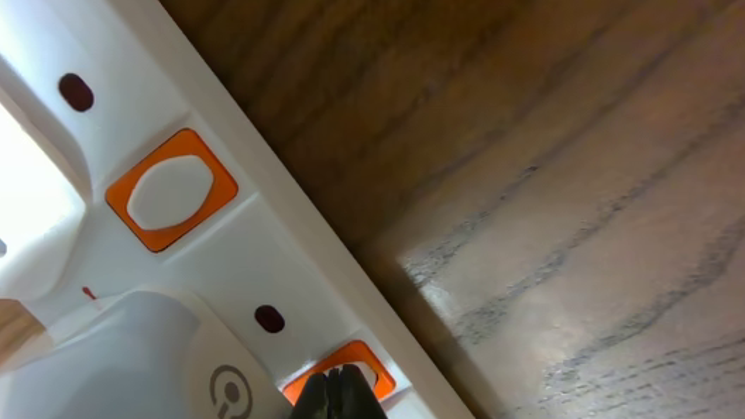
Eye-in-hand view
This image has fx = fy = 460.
the orange switch at (179, 185) aperture needed: 1.5 centimeters
the orange switch at (179, 185) measured length: 2.2 centimeters
the orange switch at (179, 185) depth from viewpoint: 8.5 centimeters
